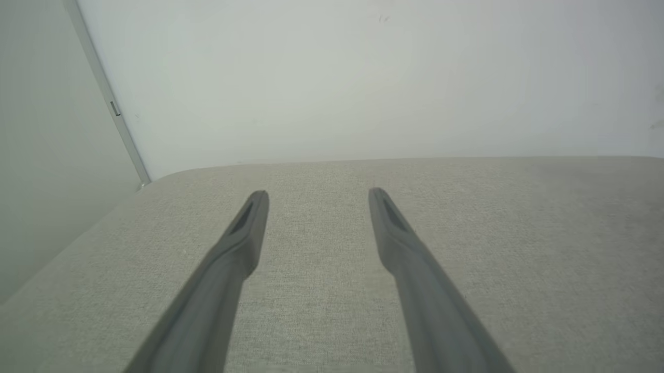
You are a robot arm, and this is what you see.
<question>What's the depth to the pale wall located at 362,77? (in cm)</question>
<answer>Close to 59.3 centimetres.</answer>
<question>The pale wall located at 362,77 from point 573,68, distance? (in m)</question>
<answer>0.486 metres</answer>
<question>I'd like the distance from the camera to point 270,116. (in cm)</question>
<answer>The camera is 65.0 centimetres from point 270,116.</answer>
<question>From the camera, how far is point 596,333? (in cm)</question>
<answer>Approximately 18.7 centimetres.</answer>
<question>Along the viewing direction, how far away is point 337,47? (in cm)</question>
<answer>Around 56.3 centimetres.</answer>
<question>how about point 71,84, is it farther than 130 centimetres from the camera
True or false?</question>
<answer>false</answer>
